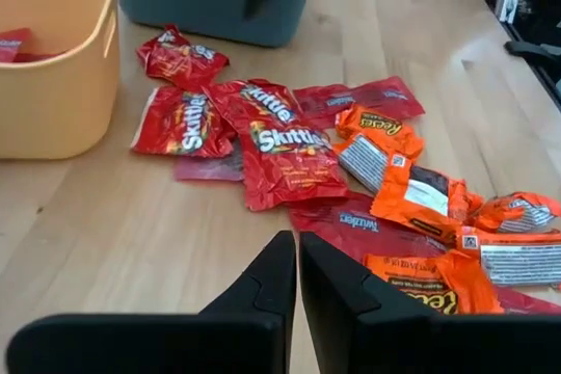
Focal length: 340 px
Operator: For an observer opposite the camera and looking at it, does the pale pink packet located at <194, 167> appear to the right of the orange packet located at <525, 259>?
Robot: yes
Operator: Turn this photo 90° to the right: does the pale pink packet located at <194, 167> end up above or below the orange packet located at <525, 259>?
Robot: above
